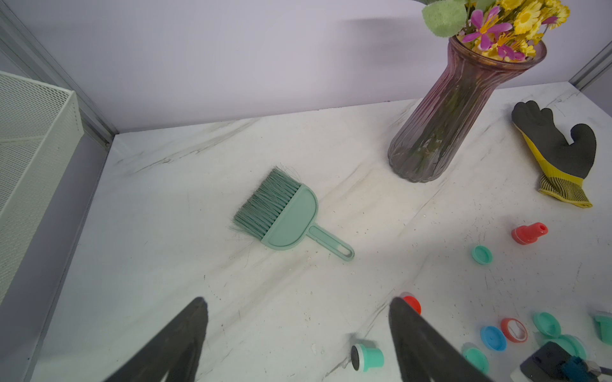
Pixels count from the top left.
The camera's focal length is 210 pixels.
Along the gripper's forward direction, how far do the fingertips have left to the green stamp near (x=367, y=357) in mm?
79 mm in the pointing direction.
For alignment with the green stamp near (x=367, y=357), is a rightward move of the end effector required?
yes
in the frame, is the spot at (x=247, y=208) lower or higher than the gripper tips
The spot at (x=247, y=208) is higher in the frame.
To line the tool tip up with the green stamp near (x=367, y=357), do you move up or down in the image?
The gripper should go down.
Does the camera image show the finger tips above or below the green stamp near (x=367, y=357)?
In the camera image, the finger tips are above the green stamp near (x=367, y=357).
